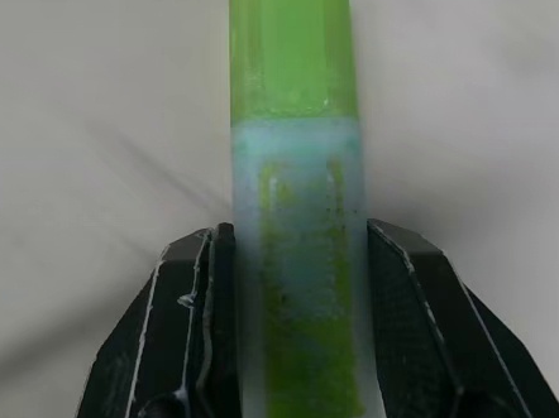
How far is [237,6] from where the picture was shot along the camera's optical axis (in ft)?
0.311

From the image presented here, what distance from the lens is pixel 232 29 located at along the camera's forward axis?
95 millimetres

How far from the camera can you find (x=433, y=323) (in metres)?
0.066

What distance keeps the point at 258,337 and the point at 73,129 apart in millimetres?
57

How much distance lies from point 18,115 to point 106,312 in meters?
0.045

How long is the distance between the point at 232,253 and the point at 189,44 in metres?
0.050

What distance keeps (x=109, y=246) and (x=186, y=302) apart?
39 millimetres

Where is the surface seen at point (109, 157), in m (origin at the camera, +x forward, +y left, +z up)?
(0.101, 0.036, 0.011)

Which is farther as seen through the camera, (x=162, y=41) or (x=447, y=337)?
(x=162, y=41)

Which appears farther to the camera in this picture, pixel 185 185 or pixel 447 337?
pixel 185 185

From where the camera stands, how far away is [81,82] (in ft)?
0.334

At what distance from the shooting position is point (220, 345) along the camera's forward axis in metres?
0.068

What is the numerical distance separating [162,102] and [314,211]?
0.138 ft

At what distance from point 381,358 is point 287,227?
0.027m

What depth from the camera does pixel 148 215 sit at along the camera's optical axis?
0.334 feet

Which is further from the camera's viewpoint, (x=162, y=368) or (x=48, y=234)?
(x=48, y=234)

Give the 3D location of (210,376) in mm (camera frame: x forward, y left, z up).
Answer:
(63, 9, -21)

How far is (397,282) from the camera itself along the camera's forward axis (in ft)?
0.255

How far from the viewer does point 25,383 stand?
0.091 m

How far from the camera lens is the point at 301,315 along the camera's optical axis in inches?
3.42

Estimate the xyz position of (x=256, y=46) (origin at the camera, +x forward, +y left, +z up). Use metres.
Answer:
(0.093, 0.004, 0.031)
